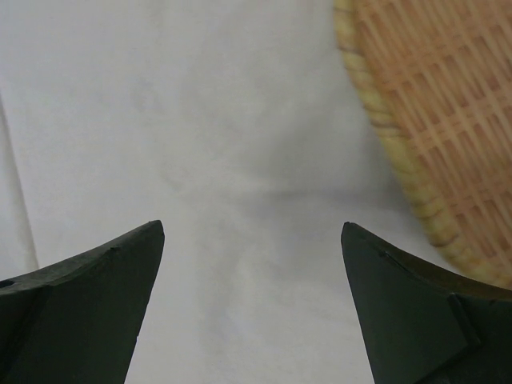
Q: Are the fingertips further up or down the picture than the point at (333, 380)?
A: The fingertips are further up in the picture.
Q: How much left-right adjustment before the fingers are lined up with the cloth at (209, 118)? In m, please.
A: I'd say 0.028 m to the left.
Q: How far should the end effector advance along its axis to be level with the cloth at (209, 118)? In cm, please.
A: Approx. 7.6 cm.
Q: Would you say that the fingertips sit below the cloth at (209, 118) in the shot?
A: Yes.
